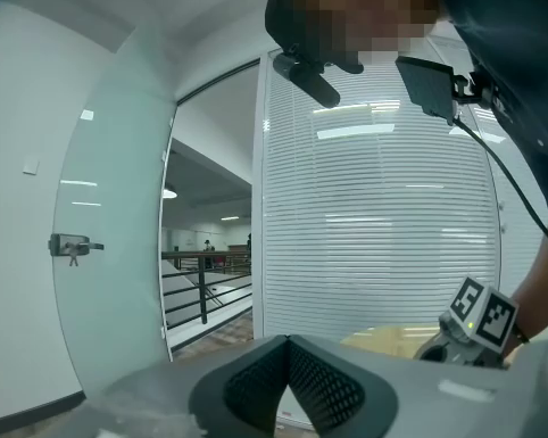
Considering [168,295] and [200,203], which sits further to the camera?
[200,203]

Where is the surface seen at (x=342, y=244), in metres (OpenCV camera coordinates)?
(0.284, 0.099, 0.671)

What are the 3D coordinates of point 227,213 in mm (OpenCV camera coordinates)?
(-1058, -143, 3918)

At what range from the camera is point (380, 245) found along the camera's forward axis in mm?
616

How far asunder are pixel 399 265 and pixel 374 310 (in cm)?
20.9

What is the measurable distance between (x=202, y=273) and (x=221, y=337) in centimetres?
76.8

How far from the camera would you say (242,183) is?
9.460 feet

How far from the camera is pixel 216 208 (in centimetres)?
401.4

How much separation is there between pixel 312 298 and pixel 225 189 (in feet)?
12.244

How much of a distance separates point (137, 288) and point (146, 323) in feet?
0.843

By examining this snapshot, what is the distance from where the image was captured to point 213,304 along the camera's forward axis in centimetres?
231.3

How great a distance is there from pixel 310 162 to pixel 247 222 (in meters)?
3.042

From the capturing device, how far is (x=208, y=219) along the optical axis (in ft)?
13.223

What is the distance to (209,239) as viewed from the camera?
3.930 metres

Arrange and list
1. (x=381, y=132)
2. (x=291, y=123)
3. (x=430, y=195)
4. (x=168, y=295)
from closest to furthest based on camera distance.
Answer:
(x=430, y=195) → (x=381, y=132) → (x=291, y=123) → (x=168, y=295)

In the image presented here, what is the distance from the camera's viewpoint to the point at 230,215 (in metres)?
3.891

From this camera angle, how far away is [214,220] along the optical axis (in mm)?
3988

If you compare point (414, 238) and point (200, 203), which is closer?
point (414, 238)

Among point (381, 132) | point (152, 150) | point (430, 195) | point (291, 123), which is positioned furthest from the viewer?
point (152, 150)

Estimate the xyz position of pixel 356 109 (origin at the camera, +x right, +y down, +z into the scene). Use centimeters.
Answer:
(39.2, -54.7, 74.0)

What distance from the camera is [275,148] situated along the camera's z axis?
0.854 metres

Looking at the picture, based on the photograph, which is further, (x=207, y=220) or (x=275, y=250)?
(x=207, y=220)

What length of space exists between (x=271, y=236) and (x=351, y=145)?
1.829 ft
